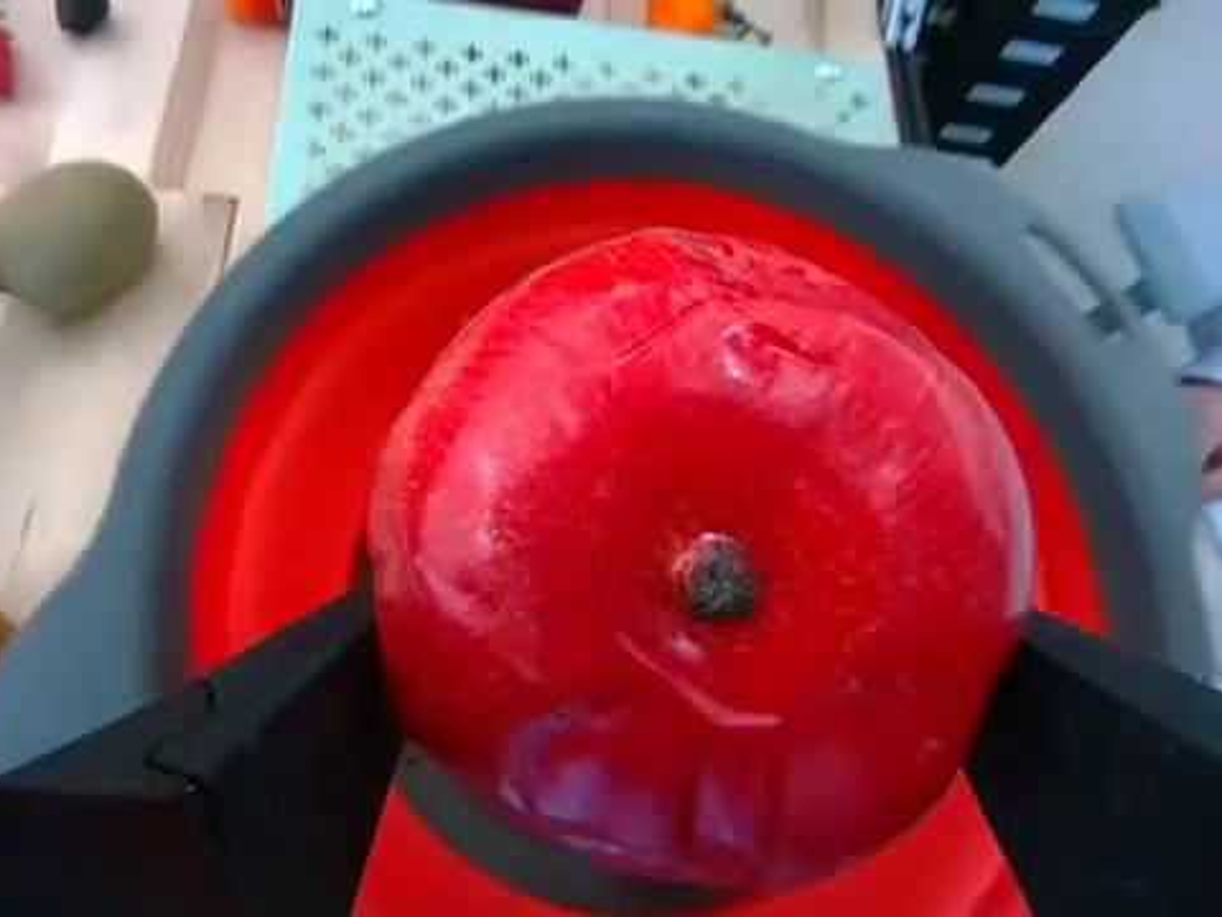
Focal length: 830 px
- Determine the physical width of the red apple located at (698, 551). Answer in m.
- 0.065m
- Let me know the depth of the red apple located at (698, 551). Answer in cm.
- 7.7cm
